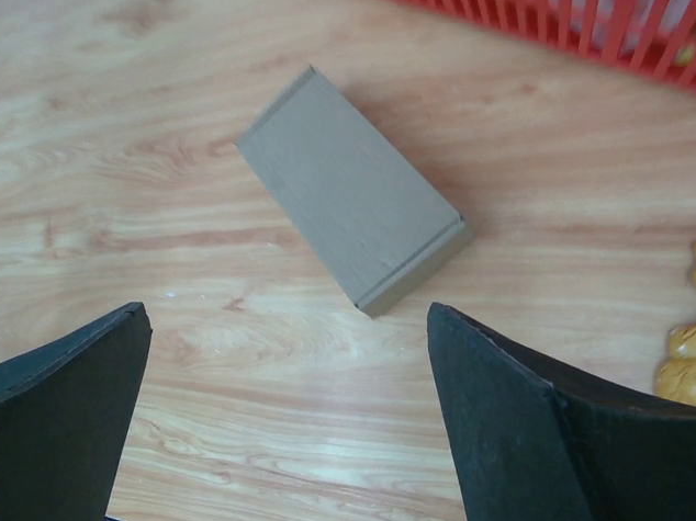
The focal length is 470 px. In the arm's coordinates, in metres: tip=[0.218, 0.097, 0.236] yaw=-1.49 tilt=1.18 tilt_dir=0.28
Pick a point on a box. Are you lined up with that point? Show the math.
Box: pixel (383, 231)
Spot straight below the gripper: (416, 351)
Error right in the picture ≈ -0.006 m
Error up in the picture ≈ 0.078 m
Picture right, in the arm's axes = (cos(yaw), sin(yaw)) = (cos(-1.49), sin(-1.49)) = (0.081, -0.997)
Picture up, in the arm's axes = (-sin(yaw), cos(yaw)) = (0.997, 0.081)
Move = error right × picture right + error up × picture up = -0.006 × (0.081, -0.997) + 0.078 × (0.997, 0.081) = (0.077, 0.012) m
Target = tip + move = (0.218, 0.097) + (0.077, 0.012) = (0.295, 0.109) m
Distance to move = √(0.077² + 0.012²) = 0.078 m
Lined up (within 0.02 m)? 0.078 ≥ 0.02, so no
